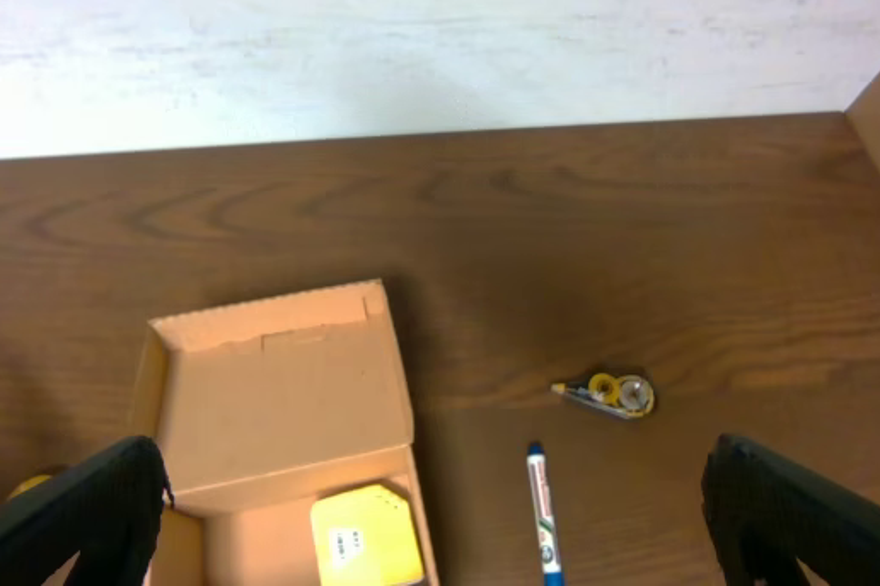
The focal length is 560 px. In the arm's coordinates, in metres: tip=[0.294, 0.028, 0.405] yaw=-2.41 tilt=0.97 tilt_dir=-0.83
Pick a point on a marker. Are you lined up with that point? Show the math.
Marker: at (534, 459)
Going straight down, the gripper lands at: (438, 582)
Error right in the picture ≈ 0.085 m
Error up in the picture ≈ 0.097 m
Picture right, in the arm's axes = (cos(yaw), sin(yaw)) = (cos(-2.41), sin(-2.41)) = (-0.744, -0.668)
Picture up, in the arm's axes = (-sin(yaw), cos(yaw)) = (0.668, -0.744)
Move = error right * picture right + error up * picture up = 0.085 * (-0.744, -0.668) + 0.097 * (0.668, -0.744) = (0.002, -0.129) m
New position = tip + move = (0.294, 0.028) + (0.002, -0.129) = (0.296, -0.101) m
Distance to move = sqrt(0.002^2 + (-0.129)^2) = 0.129 m
Lined up (within 0.02 m)? 0.129 >= 0.02, so no
